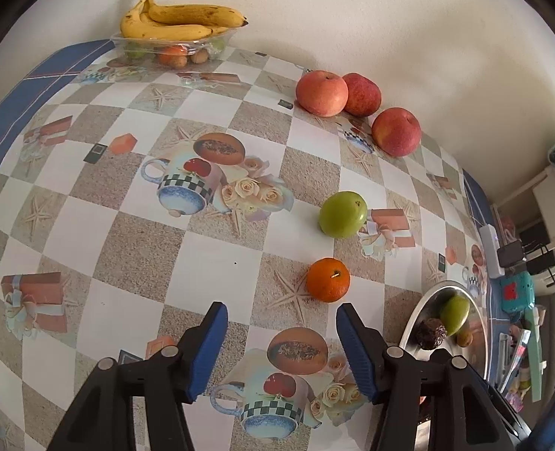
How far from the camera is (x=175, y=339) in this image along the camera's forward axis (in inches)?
5.53

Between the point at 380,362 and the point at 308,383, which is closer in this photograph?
the point at 380,362

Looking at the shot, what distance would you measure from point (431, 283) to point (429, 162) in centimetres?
25.9

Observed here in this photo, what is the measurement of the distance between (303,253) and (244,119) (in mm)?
167

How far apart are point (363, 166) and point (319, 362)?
23.0cm

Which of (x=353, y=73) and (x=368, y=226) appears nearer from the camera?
(x=368, y=226)

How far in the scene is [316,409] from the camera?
0.476 feet

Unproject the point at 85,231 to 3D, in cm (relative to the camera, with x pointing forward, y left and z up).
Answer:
(14.7, 16.4, -0.1)

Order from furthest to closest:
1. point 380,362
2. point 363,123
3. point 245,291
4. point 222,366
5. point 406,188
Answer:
point 363,123 → point 406,188 → point 245,291 → point 222,366 → point 380,362

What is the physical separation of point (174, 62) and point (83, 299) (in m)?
0.324

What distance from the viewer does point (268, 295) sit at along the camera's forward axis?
0.178 metres

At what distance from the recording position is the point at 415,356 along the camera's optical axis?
7.61 inches

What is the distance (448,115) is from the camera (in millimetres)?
366

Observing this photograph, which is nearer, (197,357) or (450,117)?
(197,357)

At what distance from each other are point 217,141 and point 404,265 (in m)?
0.248

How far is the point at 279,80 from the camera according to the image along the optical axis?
0.322 meters

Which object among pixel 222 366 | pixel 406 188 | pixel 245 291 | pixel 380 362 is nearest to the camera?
pixel 380 362

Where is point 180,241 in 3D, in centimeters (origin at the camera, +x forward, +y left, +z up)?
(17.3, 7.8, -1.2)

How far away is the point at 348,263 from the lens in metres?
0.214

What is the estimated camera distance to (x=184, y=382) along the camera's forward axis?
0.060 metres

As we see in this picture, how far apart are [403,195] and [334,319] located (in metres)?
0.195

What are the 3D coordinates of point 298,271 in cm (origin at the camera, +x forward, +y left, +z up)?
(19.5, -1.8, -3.9)

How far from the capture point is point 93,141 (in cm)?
17.8
